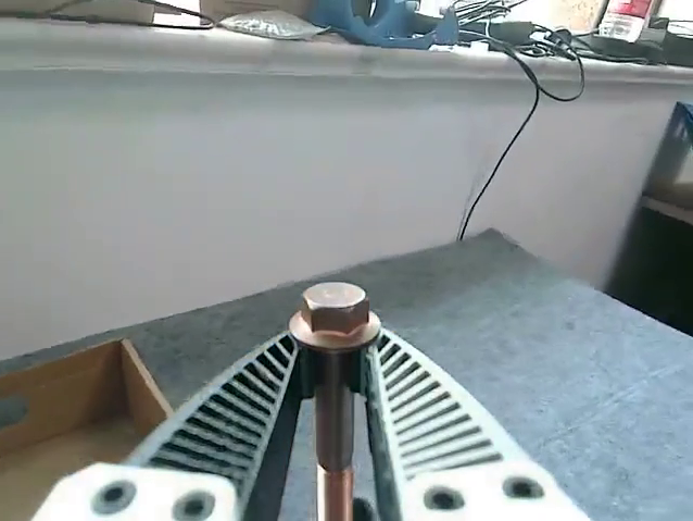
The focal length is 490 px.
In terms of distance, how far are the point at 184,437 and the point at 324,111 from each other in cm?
43.3

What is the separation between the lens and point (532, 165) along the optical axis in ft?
2.374

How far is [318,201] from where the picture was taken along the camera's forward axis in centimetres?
52.7

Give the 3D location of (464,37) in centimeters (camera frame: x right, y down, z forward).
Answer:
(13.5, -25.5, 56.4)

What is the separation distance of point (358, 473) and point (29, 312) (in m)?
0.298

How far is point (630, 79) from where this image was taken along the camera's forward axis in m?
0.732

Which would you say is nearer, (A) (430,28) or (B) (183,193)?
(B) (183,193)

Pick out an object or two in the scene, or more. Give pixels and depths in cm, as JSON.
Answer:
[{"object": "bolt", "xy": [335, 315], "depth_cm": 11.6}]

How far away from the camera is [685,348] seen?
0.532m

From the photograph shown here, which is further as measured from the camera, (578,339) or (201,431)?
(578,339)

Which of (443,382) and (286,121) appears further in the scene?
(286,121)

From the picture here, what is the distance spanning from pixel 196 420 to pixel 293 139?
1.359 ft

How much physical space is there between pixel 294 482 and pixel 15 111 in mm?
320

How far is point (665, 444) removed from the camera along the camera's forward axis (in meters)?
0.405

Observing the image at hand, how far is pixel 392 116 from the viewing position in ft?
1.746

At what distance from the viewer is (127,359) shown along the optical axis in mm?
332

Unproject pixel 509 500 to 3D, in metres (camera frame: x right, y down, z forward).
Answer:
(0.023, 0.034, 0.069)

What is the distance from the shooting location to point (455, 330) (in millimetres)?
519
